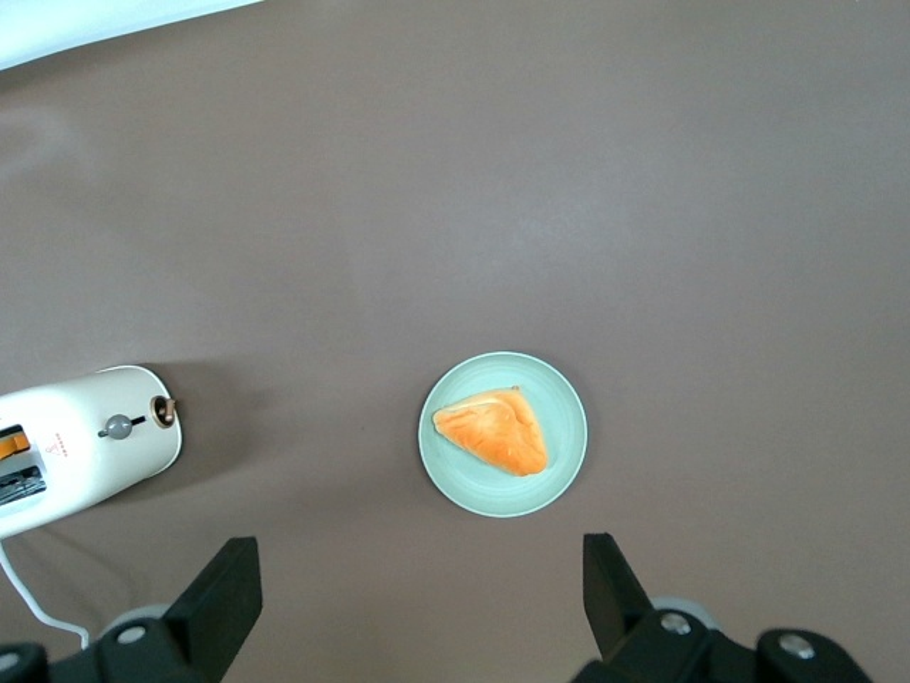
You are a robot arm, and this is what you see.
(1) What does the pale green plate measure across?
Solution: ~0.202 meters
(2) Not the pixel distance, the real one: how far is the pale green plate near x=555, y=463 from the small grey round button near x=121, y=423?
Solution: ~0.468 meters
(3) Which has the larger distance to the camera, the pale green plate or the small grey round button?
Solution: the pale green plate
